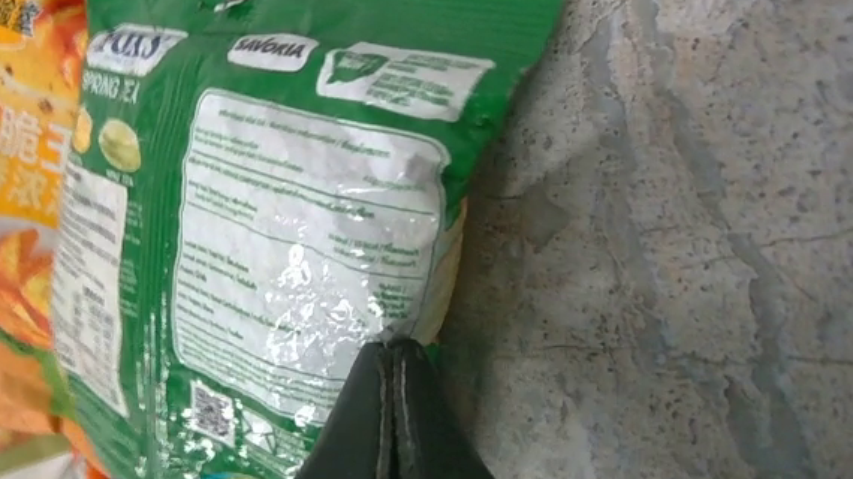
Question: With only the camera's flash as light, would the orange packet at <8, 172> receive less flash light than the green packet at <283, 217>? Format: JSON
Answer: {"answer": "yes"}

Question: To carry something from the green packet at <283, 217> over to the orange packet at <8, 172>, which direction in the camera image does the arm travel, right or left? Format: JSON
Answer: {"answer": "left"}

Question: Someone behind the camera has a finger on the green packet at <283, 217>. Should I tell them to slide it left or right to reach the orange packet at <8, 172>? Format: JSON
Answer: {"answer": "left"}

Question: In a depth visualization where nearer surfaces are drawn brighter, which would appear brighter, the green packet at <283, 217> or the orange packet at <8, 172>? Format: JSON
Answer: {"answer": "the green packet"}

